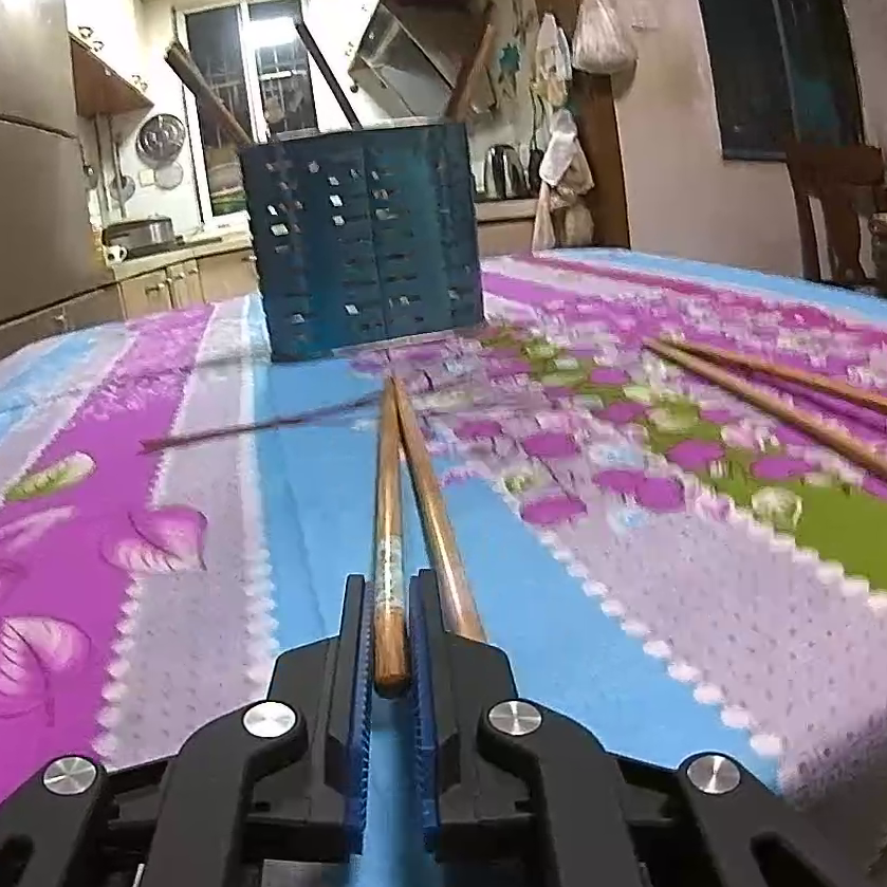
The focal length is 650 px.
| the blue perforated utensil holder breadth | 14.2 cm. |
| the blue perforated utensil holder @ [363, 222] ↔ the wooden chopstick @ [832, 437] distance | 28.6 cm. |
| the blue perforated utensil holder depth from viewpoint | 38.3 cm. |
